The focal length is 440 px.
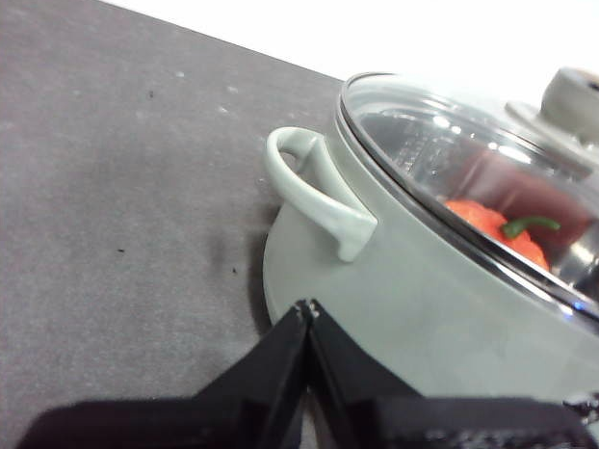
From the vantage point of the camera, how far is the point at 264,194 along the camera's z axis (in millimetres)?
396

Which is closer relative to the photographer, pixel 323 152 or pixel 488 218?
pixel 323 152

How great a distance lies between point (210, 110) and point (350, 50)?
1.242 feet

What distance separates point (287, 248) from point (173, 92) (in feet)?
1.049

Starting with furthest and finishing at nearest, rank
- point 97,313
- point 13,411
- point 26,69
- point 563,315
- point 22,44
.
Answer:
point 22,44 > point 26,69 > point 97,313 > point 13,411 > point 563,315

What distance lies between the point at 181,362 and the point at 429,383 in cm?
12.9

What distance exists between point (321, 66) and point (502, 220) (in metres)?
0.581

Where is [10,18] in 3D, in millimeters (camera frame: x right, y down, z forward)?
(-320, -228, 488)

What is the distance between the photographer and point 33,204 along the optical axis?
28.5cm

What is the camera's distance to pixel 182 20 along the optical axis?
69.0 cm

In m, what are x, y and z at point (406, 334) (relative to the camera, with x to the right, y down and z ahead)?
(0.045, 0.046, 0.181)

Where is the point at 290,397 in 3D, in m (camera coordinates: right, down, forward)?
(-0.002, 0.038, 0.096)

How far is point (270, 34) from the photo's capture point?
28.65 inches

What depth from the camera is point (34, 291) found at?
237mm

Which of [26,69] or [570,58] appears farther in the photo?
[570,58]

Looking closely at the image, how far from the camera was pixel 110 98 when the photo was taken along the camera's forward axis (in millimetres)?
429

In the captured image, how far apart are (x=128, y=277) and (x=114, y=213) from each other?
61 millimetres

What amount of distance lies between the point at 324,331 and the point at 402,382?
1.05 inches

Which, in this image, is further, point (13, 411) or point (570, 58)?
point (570, 58)

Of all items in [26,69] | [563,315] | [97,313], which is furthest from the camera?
[26,69]

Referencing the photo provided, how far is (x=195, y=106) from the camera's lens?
0.483 metres

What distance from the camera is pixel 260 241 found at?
13.40 inches

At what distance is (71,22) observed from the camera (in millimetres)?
540
